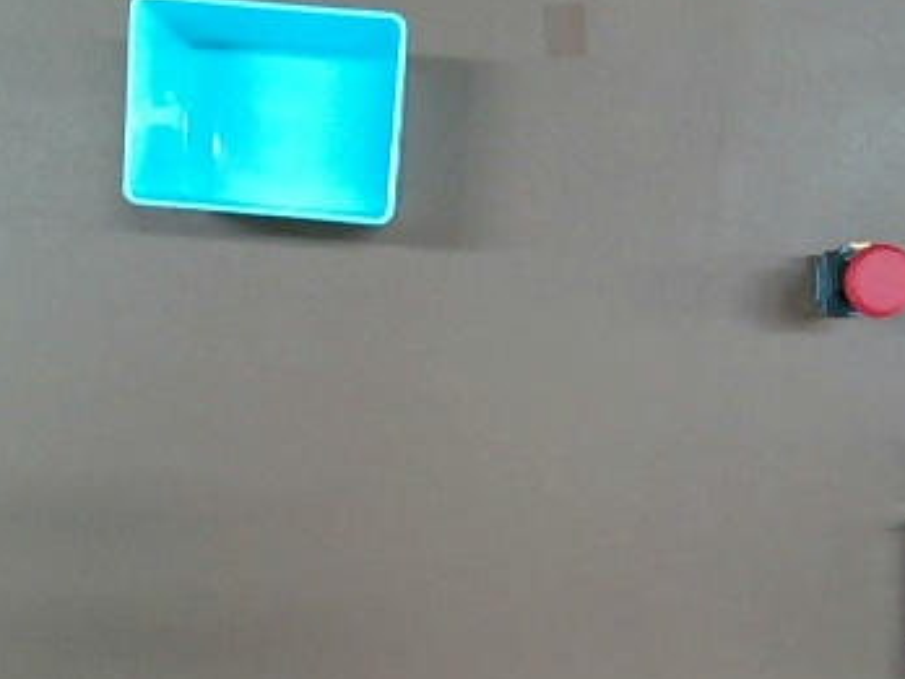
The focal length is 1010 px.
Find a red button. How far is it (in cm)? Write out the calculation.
Position in the image: (880, 282)
Edges: (881, 243), (881, 316)
Span in the image = 316 - 243 = 73 px
True span ≈ 3.8 cm
Depth = focal length * true span / span in the image = 1010 * 3.8 / 73 = 52.6 cm
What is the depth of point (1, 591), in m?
0.631
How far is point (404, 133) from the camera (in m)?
0.591
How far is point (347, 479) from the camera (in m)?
0.619
